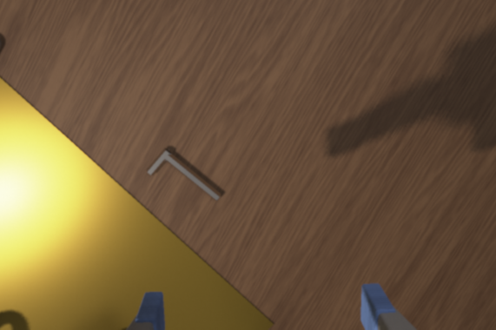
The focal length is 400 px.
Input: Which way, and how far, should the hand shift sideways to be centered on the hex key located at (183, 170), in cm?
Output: left: 4.6
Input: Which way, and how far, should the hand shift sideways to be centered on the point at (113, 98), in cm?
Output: left: 9.4
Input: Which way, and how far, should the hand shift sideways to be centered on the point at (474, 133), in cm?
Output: right: 16.1
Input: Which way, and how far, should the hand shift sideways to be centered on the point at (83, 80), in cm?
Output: left: 11.3
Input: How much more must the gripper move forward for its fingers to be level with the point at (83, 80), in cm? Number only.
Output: 12.6
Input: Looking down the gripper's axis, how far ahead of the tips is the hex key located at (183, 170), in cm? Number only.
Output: 11.8
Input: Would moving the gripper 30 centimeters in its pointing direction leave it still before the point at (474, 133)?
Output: no
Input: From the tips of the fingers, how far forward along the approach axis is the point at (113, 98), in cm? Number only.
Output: 12.6
